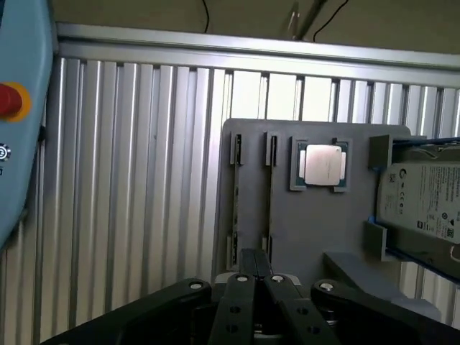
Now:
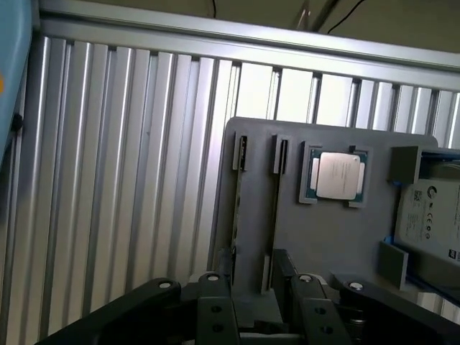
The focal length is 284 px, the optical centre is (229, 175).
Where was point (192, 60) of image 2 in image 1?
[190, 70]
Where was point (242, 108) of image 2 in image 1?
[236, 110]
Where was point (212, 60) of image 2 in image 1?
[207, 70]
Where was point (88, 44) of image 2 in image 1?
[99, 62]
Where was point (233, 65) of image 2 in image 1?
[226, 72]
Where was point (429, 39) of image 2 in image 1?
[416, 33]
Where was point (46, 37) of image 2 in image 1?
[62, 58]
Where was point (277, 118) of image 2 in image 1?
[267, 117]
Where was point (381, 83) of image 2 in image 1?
[357, 81]
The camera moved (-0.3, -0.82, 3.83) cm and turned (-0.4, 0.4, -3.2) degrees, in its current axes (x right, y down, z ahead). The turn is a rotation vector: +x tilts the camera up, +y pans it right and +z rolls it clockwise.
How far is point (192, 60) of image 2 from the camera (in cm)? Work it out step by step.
Match in image 1: (190, 70)
Lens distortion: small
Without the rotation = (190, 70) rotated by (0.4, -0.4, 3.2) degrees = (194, 66)
Shift in y = 66 − 60 = 6 px, too small to triangulate
Depth ≈ 27.9 cm
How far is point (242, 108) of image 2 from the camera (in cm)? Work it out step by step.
Match in image 1: (236, 110)
Lens distortion: small
Without the rotation = (236, 110) rotated by (0.4, -0.4, 3.2) degrees = (238, 108)
Shift in x = 238 − 242 = -4 px, too small to triangulate
Depth ≈ 27.8 cm
